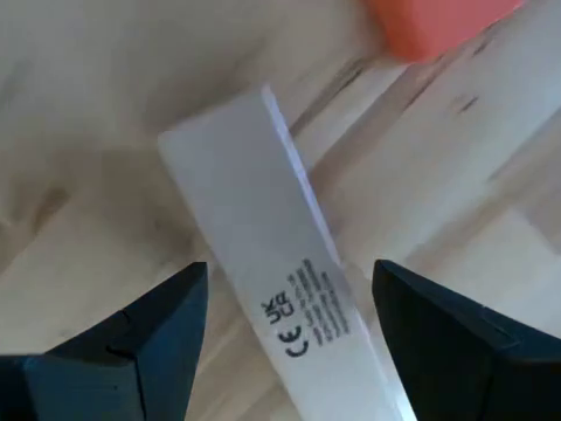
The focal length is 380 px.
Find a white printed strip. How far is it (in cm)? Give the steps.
Location: (279, 234)
Edges: (235, 293), (334, 251)
Size in pixels = √((334 - 235)² + (293 - 251)²) = 108 px
True size ≈ 3.0 cm
Distance = focal length × true size / size in pixels = 380 × 3.0 / 108 = 10.6 cm
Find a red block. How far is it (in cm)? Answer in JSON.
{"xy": [438, 23], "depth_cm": 9.0}
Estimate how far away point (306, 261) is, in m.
0.105
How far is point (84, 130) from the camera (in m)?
0.099
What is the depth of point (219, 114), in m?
0.091
